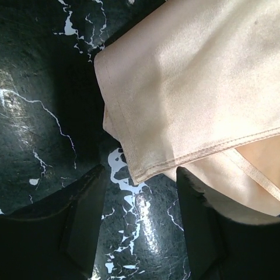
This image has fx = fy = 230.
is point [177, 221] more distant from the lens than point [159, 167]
yep
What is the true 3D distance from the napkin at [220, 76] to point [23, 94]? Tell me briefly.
Looks like 11.4 centimetres.
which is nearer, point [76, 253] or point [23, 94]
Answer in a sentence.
Pretty sure it's point [76, 253].
